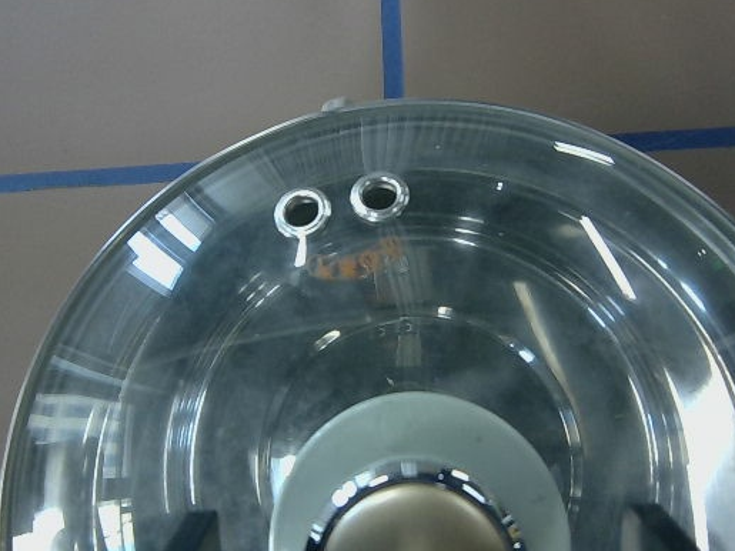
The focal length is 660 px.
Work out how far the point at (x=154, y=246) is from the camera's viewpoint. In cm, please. Roughly 19.8 centimeters.
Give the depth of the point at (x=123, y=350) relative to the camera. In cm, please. Roughly 19.8 centimeters from the viewpoint.
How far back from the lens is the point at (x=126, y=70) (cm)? The point at (x=126, y=70) sits about 34.8 centimeters away.
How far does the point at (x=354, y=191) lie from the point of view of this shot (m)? Roughly 0.200 meters from the viewpoint.
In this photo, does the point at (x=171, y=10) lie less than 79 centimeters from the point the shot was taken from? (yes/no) Yes
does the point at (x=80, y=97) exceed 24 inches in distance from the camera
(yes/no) No
